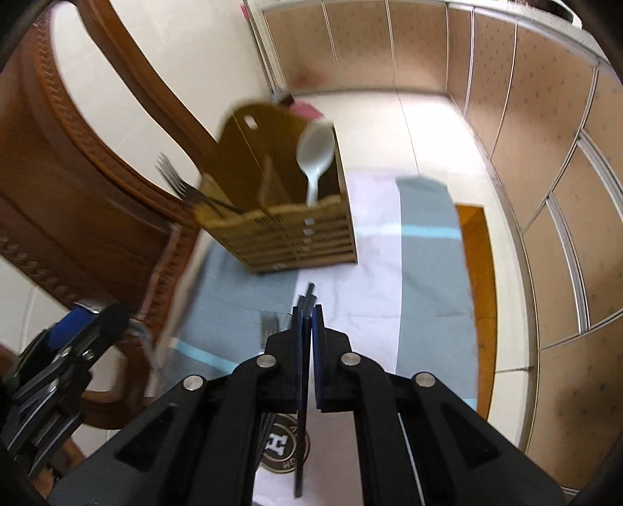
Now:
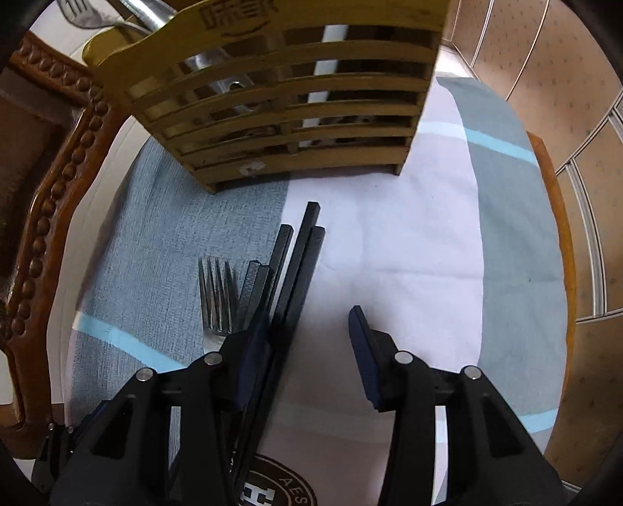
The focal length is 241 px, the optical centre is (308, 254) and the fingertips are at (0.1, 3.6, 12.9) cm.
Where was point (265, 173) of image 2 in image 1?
[286, 268]
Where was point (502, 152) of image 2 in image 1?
[428, 236]
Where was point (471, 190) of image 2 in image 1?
[398, 268]
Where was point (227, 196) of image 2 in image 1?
[266, 278]
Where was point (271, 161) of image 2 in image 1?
[289, 263]
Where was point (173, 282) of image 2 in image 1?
[236, 323]
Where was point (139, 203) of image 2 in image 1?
[213, 278]
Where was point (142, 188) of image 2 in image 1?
[215, 269]
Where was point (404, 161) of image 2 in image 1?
[356, 258]
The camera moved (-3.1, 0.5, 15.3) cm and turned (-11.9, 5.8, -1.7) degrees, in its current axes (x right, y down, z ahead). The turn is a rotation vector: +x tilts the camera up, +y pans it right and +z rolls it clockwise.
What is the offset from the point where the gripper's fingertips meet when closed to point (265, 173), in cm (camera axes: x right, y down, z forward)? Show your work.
Match in image 1: (286, 268)
Lens distortion: too large to triangulate
Depth by eye ≈ 14.8 cm
Right of the camera ≈ -2.8 cm
Down from the camera ≈ -5.3 cm
Offset = (right, down, depth) - fingertips = (-2.8, -5.3, 14.8) - (0.1, 3.6, 12.9) = (-2.9, -8.9, 1.9) cm
Between the fingers? no
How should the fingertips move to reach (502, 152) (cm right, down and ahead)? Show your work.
Match in image 1: (428, 236)
Lens distortion: too large to triangulate
Depth by eye ≈ 13.8 cm
Right of the camera ≈ 16.3 cm
Down from the camera ≈ -8.6 cm
Offset = (right, down, depth) - fingertips = (16.3, -8.6, 13.8) - (0.1, 3.6, 12.9) = (16.2, -12.2, 0.9) cm
Between the fingers? no
